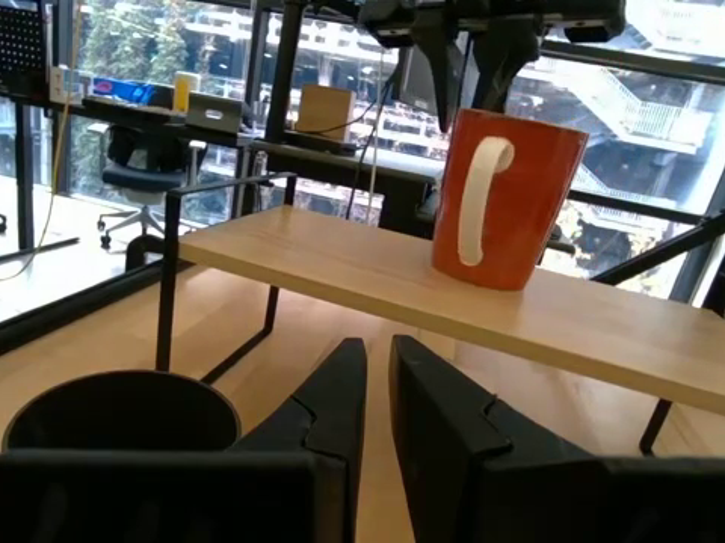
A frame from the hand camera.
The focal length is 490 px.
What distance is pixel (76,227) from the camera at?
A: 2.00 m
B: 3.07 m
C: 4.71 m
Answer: B: 3.07 m
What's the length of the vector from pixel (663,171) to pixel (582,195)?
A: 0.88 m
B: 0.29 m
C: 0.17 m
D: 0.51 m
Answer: D: 0.51 m
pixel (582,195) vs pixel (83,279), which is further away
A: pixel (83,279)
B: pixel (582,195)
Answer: B: pixel (582,195)
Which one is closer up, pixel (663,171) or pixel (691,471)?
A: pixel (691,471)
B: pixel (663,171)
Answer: A: pixel (691,471)
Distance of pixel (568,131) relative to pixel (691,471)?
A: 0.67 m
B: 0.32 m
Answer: B: 0.32 m
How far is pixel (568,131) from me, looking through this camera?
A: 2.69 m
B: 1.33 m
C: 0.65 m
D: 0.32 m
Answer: D: 0.32 m
